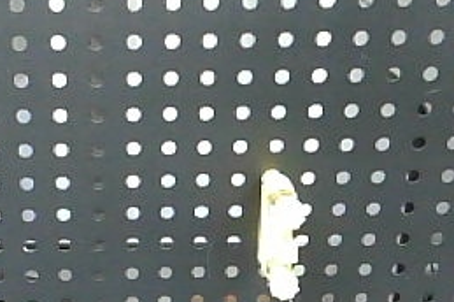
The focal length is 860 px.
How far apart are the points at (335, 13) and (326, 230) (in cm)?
9.9
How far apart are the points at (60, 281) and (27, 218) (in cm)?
3.6
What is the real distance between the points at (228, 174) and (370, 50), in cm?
7.9
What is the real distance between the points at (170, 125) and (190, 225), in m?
0.049
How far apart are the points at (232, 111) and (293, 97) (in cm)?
2.7
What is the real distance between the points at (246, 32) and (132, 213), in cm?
9.4
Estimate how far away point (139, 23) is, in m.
0.356
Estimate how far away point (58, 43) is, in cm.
35.8
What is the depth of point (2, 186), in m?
0.385
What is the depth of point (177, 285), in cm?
41.1
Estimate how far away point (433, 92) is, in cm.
37.4
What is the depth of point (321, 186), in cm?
38.9
